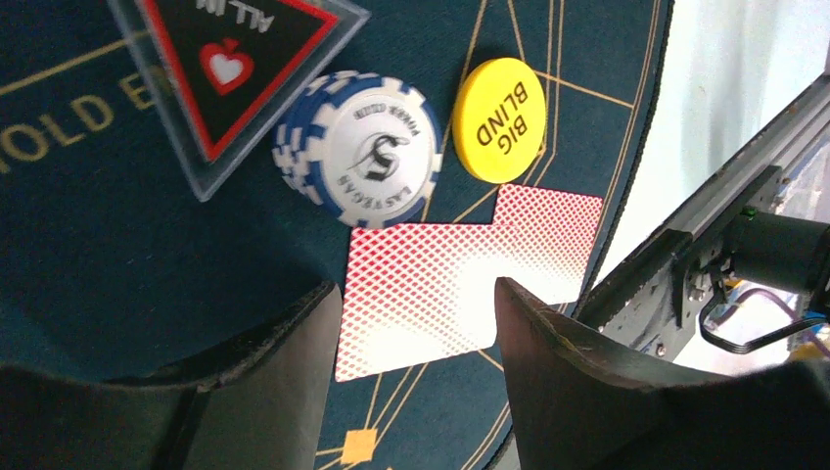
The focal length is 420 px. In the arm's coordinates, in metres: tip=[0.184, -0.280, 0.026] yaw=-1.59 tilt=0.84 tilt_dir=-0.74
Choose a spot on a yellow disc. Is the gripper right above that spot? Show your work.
Yellow disc: at (504, 117)
Going straight down, the gripper lands at: (385, 271)
Gap right in the image ≈ 0.055 m
Gap up in the image ≈ 0.057 m
Image right, in the arm's axes = (cos(yaw), sin(yaw)) = (cos(-1.59), sin(-1.59)) = (-0.019, -1.000)
Image up, in the arm's axes = (-sin(yaw), cos(yaw)) = (1.000, -0.019)
Move = gap right × image right + gap up × image up = 0.055 × (-0.019, -1.000) + 0.057 × (1.000, -0.019) = (0.056, -0.056) m
Goal = tip + move = (0.184, -0.280) + (0.056, -0.056) = (0.240, -0.336) m
Distance to move = √(0.056² + (-0.056)²) = 0.079 m
Lined up (within 0.02 m)? 0.079 ≥ 0.02, so no
